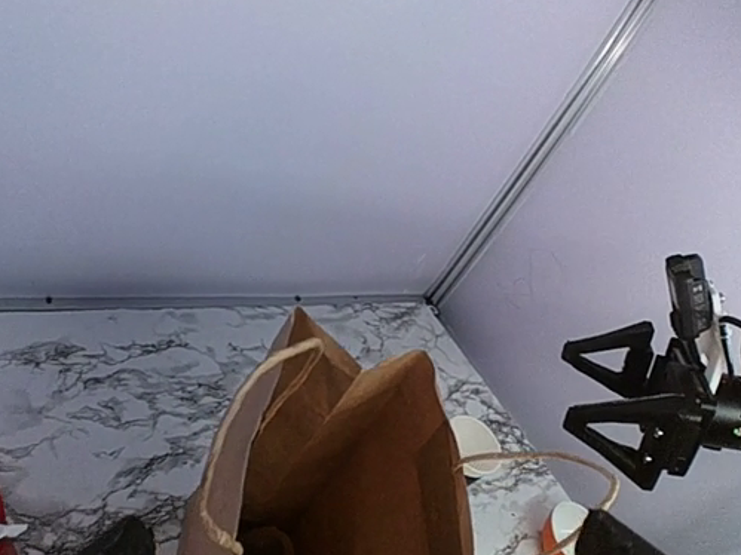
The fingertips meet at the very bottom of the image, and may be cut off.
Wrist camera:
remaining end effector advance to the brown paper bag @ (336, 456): 9.0 in
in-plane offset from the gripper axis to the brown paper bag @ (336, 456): left 0.8 in; down 7.6 in
